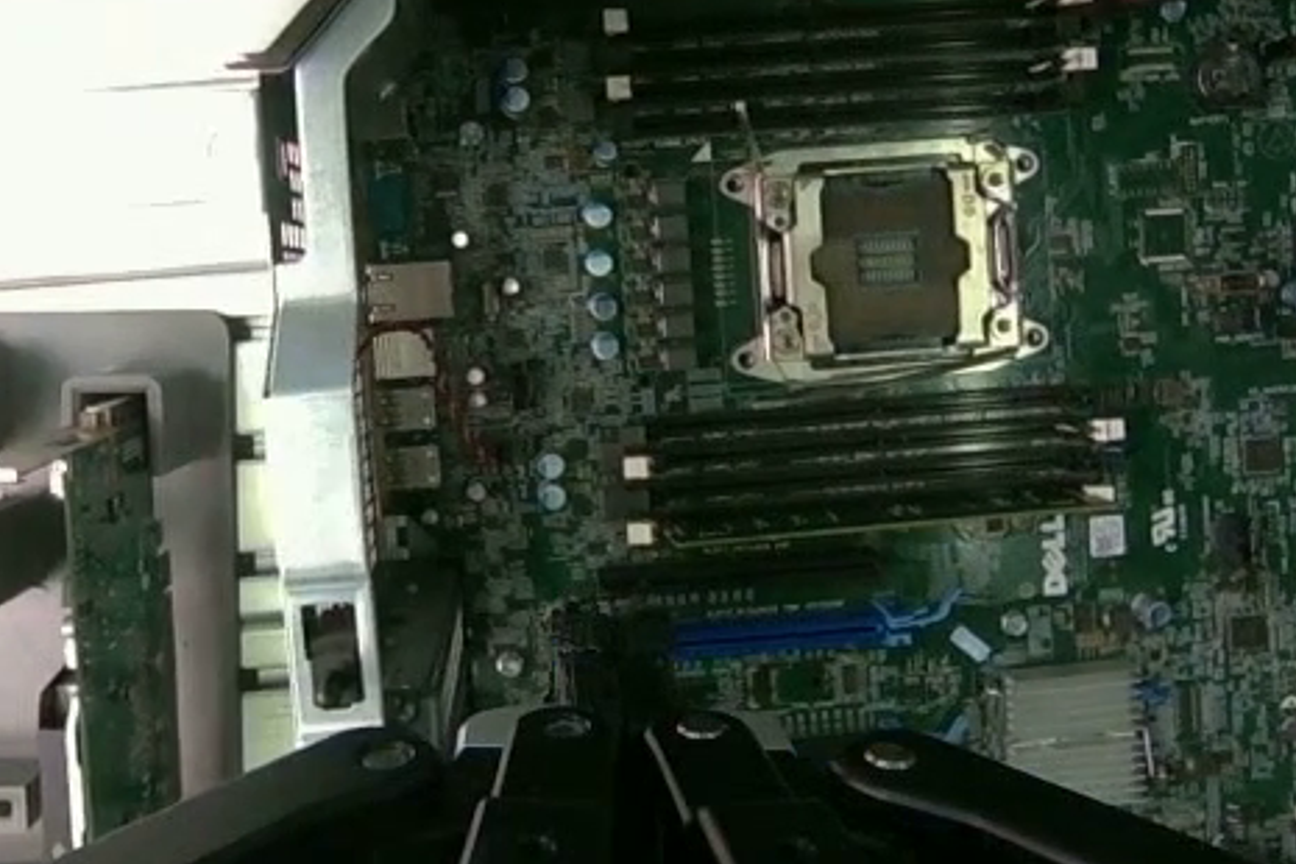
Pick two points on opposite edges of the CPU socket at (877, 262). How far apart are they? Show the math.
Physical size ≈ 8.3 cm
Endpoints: (757, 272), (1016, 252)
Size in the image = √((1016 - 757)² + (272 - 252)²) = 260 px
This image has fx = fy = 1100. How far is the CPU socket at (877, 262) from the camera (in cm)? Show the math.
Distance from the camera = focal length · physical size / size in the image = 1100 · 8.3 / 260 = 35.1 cm
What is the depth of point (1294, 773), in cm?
35.8
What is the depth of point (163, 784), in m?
0.339
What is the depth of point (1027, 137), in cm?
35.0
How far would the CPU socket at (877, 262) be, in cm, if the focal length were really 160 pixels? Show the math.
Distance from the camera = focal length · physical size / size in the image = 160 · 8.3 / 260 = 5.1 cm
